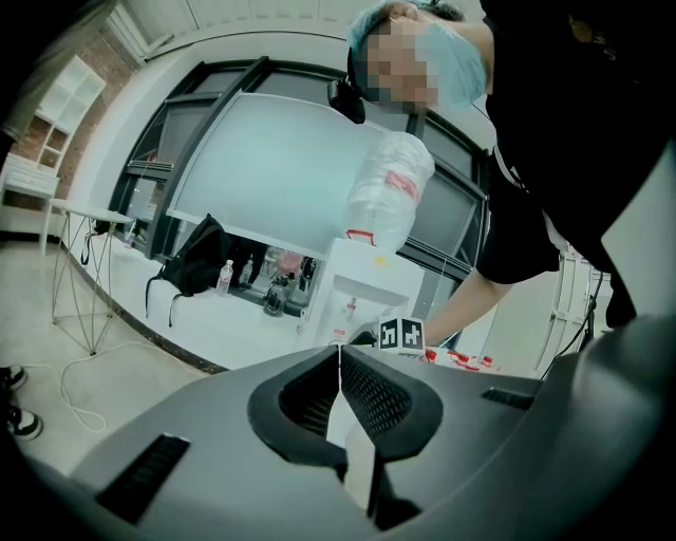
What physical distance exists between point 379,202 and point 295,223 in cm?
79.4

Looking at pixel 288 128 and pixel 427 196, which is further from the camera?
pixel 427 196

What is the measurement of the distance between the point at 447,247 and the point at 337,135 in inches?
58.53

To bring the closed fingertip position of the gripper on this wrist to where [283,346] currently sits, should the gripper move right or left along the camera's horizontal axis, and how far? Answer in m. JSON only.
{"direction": "left", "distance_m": 0.310}

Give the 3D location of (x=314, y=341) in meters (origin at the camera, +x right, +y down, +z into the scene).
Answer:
(-0.079, 0.225, 0.467)

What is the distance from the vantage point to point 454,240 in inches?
56.47

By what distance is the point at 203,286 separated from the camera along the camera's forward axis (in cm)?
81.1

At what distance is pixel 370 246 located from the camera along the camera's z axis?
1.534ft

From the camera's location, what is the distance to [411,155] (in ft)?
1.61

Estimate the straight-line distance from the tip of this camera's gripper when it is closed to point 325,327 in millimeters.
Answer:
412

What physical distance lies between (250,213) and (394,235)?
42.01 inches

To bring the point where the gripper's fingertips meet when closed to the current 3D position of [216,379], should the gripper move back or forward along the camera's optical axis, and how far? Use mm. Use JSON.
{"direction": "back", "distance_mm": 52}

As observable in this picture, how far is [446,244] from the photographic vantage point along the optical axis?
4.658 feet

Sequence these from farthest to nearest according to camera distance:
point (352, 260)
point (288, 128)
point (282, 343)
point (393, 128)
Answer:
1. point (393, 128)
2. point (288, 128)
3. point (282, 343)
4. point (352, 260)

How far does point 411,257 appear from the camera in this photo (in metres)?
1.23

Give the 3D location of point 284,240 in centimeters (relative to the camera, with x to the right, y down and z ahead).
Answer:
(-40.9, -22.0, 113.9)

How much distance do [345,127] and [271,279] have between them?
1.49m

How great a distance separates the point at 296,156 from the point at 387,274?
1.22 m

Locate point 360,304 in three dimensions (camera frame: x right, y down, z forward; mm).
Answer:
(70, 116, 512)

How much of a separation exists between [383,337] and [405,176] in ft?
1.76

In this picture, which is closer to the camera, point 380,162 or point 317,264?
point 380,162

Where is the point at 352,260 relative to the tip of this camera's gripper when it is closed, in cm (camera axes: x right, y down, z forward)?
(2.9, -8.1, 35.0)

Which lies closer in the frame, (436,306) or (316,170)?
(316,170)

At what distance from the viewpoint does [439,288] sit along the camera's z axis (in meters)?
1.51

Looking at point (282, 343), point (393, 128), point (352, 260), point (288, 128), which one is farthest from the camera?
point (393, 128)

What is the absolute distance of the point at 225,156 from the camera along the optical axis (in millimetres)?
998

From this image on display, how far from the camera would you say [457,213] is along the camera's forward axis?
4.604 ft
